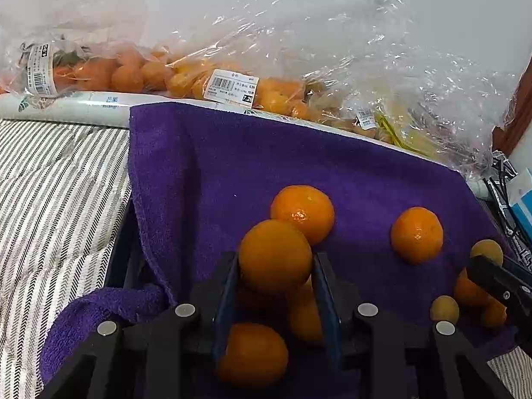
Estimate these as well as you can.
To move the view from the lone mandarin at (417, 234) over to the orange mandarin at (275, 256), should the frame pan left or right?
left
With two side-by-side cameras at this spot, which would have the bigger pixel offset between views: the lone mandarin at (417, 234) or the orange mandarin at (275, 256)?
the orange mandarin
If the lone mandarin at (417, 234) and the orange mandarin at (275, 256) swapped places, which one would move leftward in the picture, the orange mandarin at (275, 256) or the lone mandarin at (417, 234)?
the lone mandarin
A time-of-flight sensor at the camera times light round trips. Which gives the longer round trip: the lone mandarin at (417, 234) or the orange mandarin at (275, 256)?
the lone mandarin
